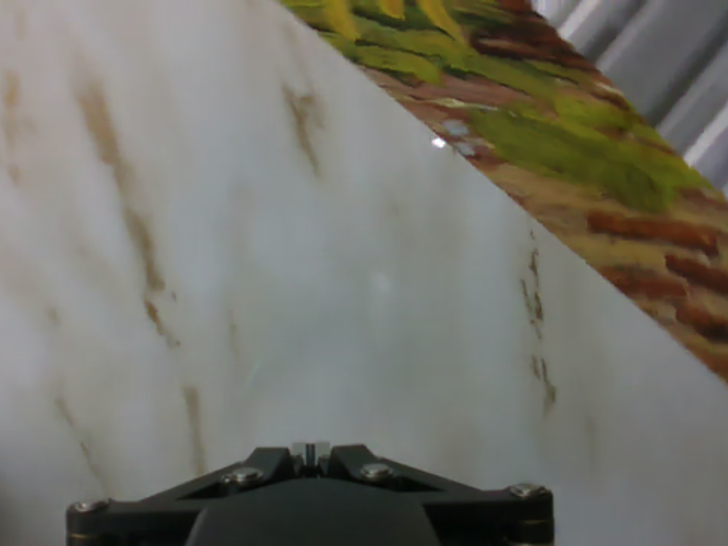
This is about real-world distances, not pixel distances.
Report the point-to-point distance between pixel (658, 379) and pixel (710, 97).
0.131 metres
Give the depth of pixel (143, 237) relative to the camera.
0.320 metres
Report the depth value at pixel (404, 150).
0.320 metres
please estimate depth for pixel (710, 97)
0.324 metres
